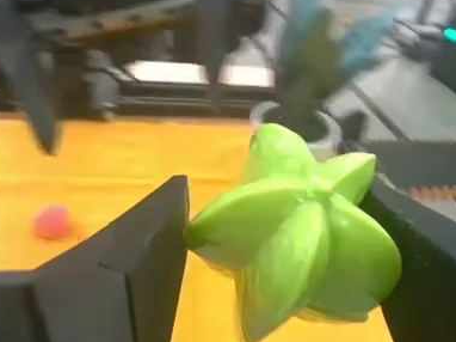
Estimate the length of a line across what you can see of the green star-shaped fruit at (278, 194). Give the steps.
Actual span ~ 4.7 cm
Opposite edges: (261, 125), (307, 307)
Span in the image = sqrt((307 - 261)**2 + (307 - 125)**2) = 188 px
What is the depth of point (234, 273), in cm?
9.5
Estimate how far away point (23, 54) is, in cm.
18.6
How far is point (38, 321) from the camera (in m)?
0.04
